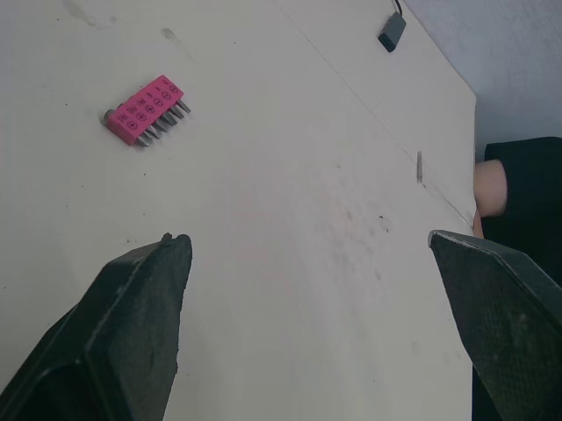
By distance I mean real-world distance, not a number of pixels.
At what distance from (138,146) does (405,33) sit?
543 millimetres

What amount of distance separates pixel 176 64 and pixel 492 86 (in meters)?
0.647

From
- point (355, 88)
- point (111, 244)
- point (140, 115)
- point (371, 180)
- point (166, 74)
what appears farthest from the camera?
point (355, 88)

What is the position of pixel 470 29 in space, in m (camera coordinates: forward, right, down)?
(0.596, 0.330, -0.317)

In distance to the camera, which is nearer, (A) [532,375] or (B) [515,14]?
(A) [532,375]

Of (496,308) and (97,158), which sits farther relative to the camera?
(97,158)

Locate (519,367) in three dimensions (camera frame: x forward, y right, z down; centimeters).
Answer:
(6.2, 4.4, 2.9)

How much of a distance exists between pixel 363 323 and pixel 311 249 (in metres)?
0.063

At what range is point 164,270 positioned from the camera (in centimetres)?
7.9

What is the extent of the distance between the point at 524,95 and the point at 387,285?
58.9 centimetres

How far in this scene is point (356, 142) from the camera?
326 mm

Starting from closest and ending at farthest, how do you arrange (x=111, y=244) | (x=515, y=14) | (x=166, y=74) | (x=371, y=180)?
(x=111, y=244)
(x=166, y=74)
(x=371, y=180)
(x=515, y=14)

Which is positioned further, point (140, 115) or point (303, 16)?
point (303, 16)

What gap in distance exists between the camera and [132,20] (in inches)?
8.13

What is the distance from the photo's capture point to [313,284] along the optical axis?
0.217 m

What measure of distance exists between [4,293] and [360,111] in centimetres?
32.6

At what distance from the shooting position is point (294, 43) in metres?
0.325

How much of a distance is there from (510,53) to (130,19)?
25.77 inches

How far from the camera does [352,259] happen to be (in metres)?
0.253

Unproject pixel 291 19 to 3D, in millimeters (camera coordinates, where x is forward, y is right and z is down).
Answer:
(341, 9, -190)

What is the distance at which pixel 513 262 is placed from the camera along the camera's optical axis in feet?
0.223

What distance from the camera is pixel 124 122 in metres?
0.167

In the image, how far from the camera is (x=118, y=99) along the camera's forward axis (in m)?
0.180
